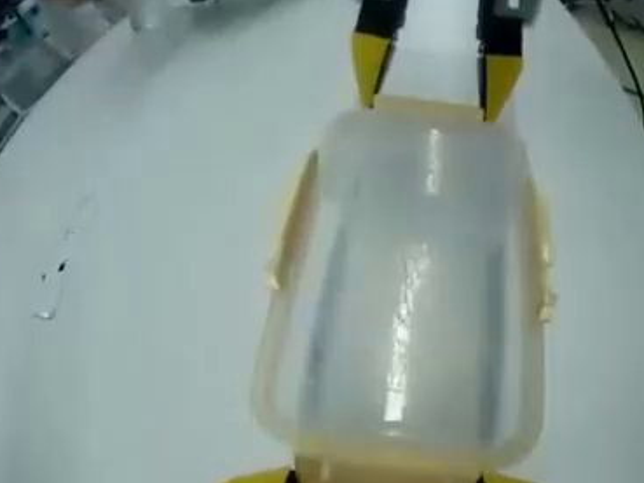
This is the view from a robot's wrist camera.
Point 269,60 sits deeper in the scene than point 541,414, by 0.263 meters.
From the lens, the lidded container at 402,307 is about 0.193 meters away.
Measured from the camera, the closer of point 589,27 and point 494,117 is point 494,117.
In camera coordinates, point 315,312 has a depth of 0.201 meters.
In this image, the depth of point 561,347 is roughly 0.182 meters.
The distance between the lens and point 212,175 is 0.321 meters.
Measured point to point, point 541,414 and the lidded container at 402,307 are 0.102 meters apart.
